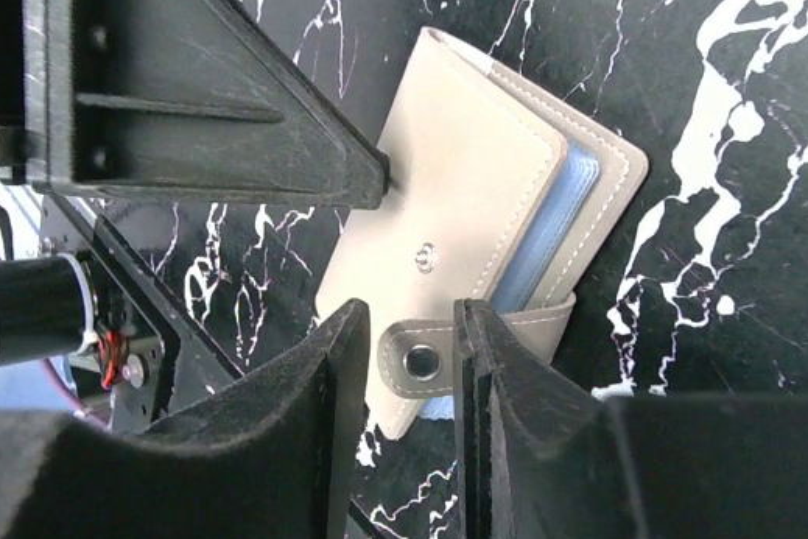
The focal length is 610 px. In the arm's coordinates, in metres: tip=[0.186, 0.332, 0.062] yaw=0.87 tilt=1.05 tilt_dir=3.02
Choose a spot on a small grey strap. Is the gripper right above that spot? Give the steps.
Small grey strap: pixel (537, 327)
Spot straight below the gripper: (435, 305)
Gap right in the image ≈ 0.017 m
Gap up in the image ≈ -0.006 m
Image right, in the arm's axes = (cos(yaw), sin(yaw)) = (cos(0.87), sin(0.87)) = (0.645, 0.764)
Image up, in the arm's axes = (-sin(yaw), cos(yaw)) = (-0.764, 0.645)
Move = gap right · image right + gap up · image up = 0.017 · (0.645, 0.764) + (-0.006) · (-0.764, 0.645) = (0.016, 0.009) m
Target = tip + move = (0.186, 0.332) + (0.016, 0.009) = (0.202, 0.341) m
Distance to move = √(0.016² + 0.009²) = 0.018 m
Lined up (within 0.02 m)? 0.018 < 0.02, so yes
